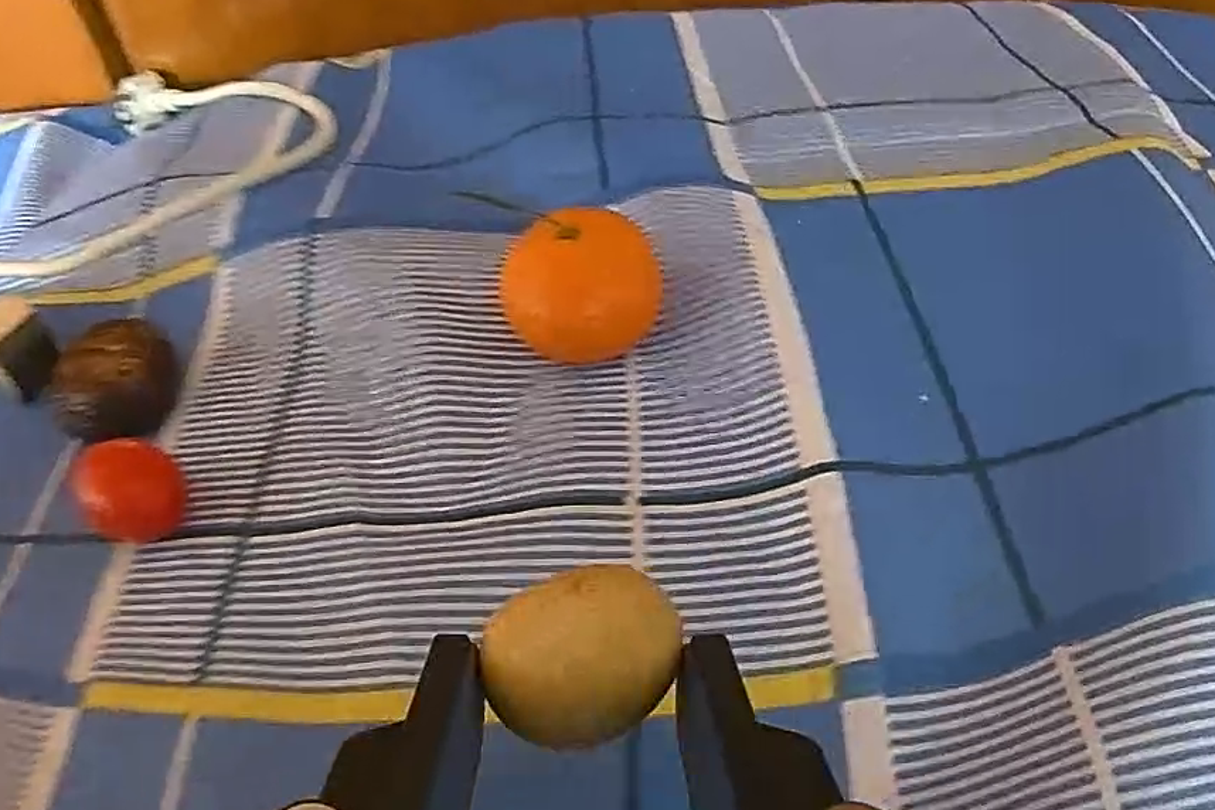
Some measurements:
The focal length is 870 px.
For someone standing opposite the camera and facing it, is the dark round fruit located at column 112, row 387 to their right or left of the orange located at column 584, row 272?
right

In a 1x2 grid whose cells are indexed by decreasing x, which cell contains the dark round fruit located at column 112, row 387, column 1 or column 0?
column 1

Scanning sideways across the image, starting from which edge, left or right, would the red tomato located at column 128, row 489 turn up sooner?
left

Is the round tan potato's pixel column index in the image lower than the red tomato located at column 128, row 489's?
no

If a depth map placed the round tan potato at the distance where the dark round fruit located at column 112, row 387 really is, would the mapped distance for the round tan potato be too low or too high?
too high

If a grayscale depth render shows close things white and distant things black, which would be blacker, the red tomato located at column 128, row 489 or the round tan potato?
the red tomato

